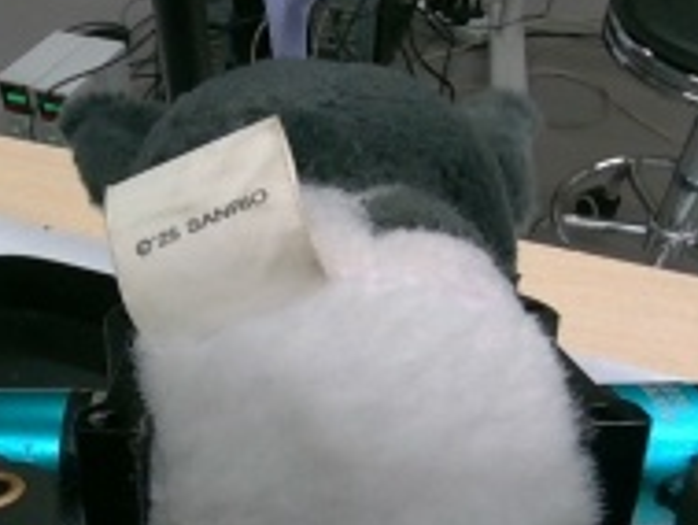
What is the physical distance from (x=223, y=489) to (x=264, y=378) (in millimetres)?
11

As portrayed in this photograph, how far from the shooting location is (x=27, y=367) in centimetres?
28.3

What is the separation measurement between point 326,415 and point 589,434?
1.11 inches

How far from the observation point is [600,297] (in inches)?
13.89

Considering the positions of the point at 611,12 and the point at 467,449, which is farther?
the point at 611,12

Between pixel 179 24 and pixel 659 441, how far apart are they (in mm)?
141

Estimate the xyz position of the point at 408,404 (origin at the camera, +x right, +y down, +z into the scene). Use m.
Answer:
(0.005, 0.013, 0.072)

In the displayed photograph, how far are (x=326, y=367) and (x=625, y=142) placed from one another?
161.6cm

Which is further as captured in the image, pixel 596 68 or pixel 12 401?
pixel 596 68

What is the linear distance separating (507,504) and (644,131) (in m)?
1.66

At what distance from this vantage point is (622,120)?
1.65m

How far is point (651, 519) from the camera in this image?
0.279 feet

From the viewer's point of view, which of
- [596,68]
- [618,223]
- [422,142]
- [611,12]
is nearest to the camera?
[422,142]

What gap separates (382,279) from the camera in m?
0.08

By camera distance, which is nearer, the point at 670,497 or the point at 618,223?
the point at 670,497

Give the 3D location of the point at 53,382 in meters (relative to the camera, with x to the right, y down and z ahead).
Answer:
(-0.108, 0.044, 0.279)

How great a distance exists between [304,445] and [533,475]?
2.0 cm

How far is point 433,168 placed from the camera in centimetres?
10.3

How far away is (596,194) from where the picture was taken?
53.51 inches

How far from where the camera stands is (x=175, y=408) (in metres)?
0.08

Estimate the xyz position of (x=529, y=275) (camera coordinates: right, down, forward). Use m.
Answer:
(0.076, 0.006, 0.361)

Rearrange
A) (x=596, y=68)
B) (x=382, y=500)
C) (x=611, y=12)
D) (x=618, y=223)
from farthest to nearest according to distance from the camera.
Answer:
(x=596, y=68), (x=618, y=223), (x=611, y=12), (x=382, y=500)

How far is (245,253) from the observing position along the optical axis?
0.08 m
